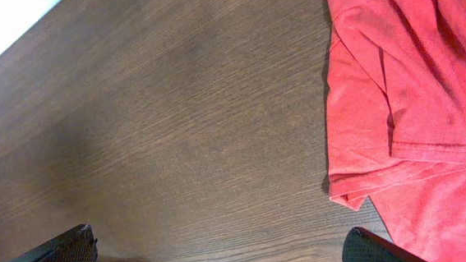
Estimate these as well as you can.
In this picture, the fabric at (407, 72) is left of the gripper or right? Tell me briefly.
right
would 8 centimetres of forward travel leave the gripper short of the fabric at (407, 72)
Yes
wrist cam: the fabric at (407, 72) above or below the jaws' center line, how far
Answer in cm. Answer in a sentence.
You need 3.1 centimetres up.
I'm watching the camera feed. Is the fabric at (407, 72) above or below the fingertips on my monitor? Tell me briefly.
The fabric at (407, 72) appears above the fingertips in the image.
